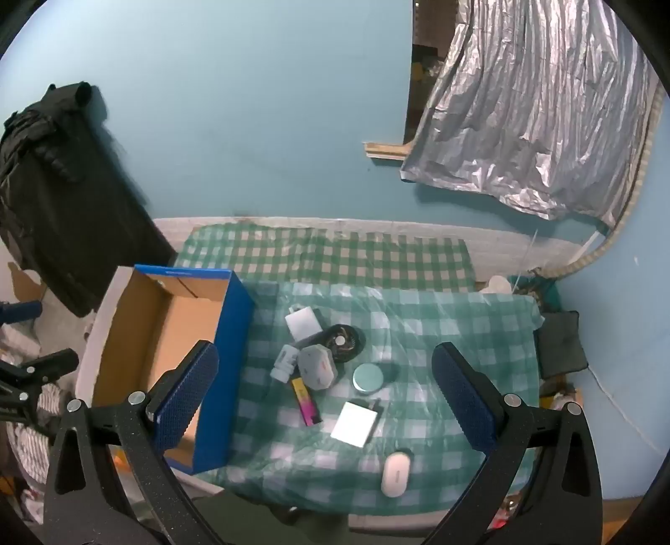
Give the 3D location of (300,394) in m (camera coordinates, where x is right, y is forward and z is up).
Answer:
(-0.036, 0.356, -0.184)

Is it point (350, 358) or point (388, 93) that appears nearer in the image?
point (350, 358)

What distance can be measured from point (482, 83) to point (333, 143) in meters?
0.439

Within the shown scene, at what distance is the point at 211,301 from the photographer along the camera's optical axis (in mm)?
464

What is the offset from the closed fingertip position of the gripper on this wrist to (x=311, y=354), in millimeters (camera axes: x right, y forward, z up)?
(-20, 234, -84)

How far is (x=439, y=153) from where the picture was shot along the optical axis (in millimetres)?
573

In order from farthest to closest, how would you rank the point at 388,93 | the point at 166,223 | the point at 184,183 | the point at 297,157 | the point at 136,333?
the point at 166,223 → the point at 184,183 → the point at 297,157 → the point at 388,93 → the point at 136,333

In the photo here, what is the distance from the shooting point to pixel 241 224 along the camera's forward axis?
100.0 cm

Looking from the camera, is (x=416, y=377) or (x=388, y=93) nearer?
(x=416, y=377)

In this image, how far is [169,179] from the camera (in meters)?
0.822

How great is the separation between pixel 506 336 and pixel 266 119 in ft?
2.507

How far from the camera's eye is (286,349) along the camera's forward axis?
378 mm

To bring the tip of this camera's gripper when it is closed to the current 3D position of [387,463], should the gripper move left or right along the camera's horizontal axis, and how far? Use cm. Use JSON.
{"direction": "right", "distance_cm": 8.8}

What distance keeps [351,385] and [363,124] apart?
61.1 cm

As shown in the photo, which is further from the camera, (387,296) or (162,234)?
(162,234)

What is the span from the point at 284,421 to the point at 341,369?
123 millimetres

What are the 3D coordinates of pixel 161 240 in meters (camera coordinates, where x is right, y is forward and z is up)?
(-0.842, 1.140, 0.160)

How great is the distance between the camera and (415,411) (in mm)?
334

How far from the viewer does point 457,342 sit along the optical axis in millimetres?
384

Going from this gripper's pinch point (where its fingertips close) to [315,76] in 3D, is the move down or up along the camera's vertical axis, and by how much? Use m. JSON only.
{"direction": "up", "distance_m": 0.507}

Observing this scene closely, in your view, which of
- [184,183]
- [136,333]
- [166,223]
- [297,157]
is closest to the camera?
[136,333]

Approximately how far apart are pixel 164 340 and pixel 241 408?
0.209 metres

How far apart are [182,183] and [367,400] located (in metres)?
0.946

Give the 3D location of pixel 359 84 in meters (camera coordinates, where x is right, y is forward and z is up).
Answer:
(0.084, 0.499, 0.452)

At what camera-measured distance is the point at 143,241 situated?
1.005 meters

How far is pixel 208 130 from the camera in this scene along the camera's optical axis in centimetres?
64.2

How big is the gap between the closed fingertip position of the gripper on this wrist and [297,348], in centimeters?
29.6
